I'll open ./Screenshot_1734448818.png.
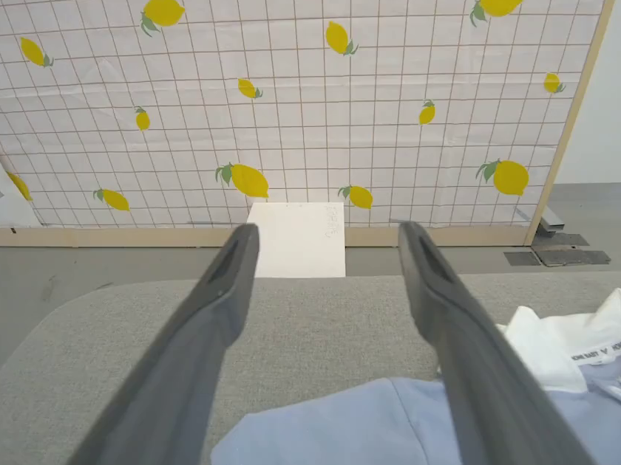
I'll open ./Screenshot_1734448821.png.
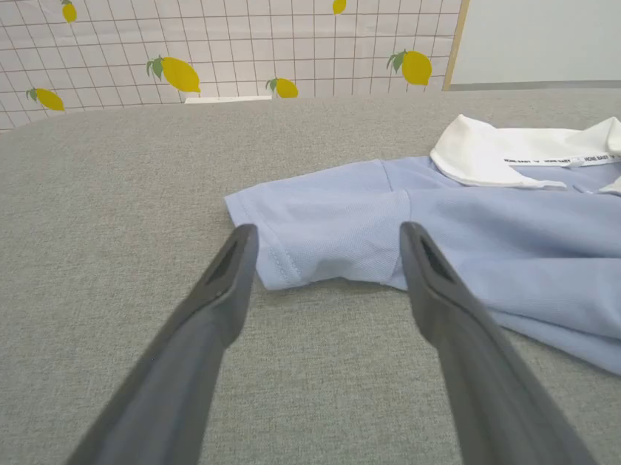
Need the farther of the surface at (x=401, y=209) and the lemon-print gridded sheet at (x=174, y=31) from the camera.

The lemon-print gridded sheet at (x=174, y=31).

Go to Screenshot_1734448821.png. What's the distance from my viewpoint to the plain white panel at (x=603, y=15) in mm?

977 mm.

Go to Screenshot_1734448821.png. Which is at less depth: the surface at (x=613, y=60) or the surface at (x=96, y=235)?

The surface at (x=96, y=235).

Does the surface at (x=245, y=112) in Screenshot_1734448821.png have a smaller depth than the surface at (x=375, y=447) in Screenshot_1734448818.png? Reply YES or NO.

NO.

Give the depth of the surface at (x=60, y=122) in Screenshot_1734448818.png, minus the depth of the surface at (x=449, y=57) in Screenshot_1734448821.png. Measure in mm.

-125 mm.

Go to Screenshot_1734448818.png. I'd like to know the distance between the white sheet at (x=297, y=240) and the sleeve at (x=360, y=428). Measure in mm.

520 mm.

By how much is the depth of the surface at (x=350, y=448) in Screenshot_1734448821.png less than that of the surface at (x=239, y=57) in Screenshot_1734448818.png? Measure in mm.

484 mm.

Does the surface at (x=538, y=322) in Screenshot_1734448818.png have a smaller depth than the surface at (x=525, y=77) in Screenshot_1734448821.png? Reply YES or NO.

YES.

